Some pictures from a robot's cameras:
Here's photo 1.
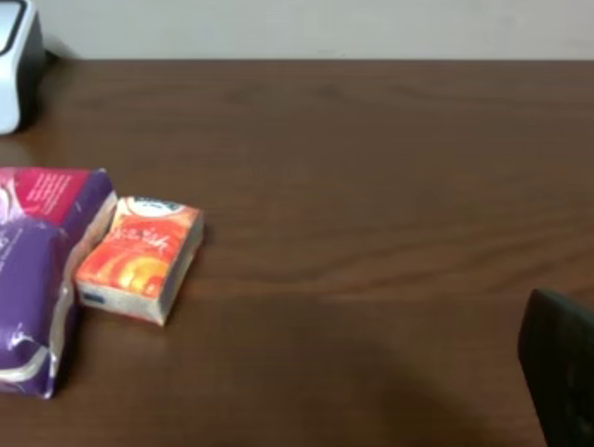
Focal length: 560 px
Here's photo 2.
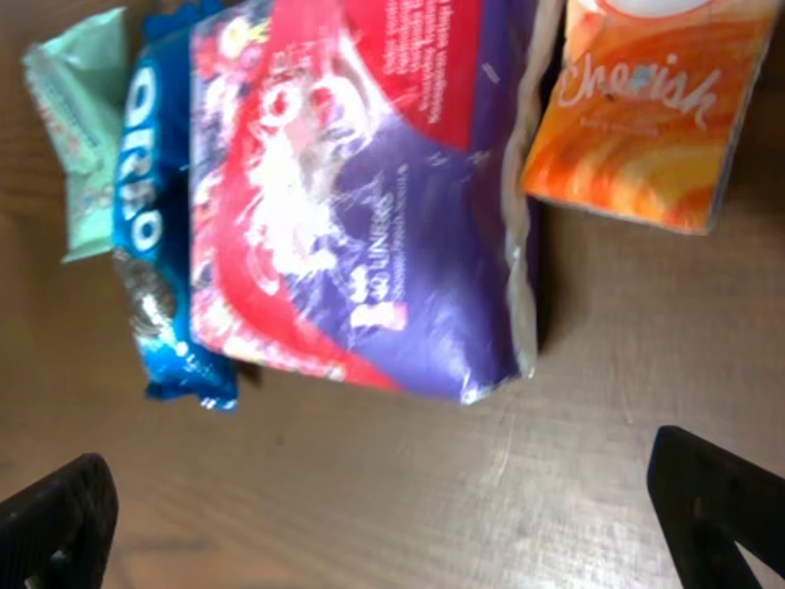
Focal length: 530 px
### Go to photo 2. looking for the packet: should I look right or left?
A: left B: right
B: right

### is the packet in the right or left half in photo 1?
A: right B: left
B: left

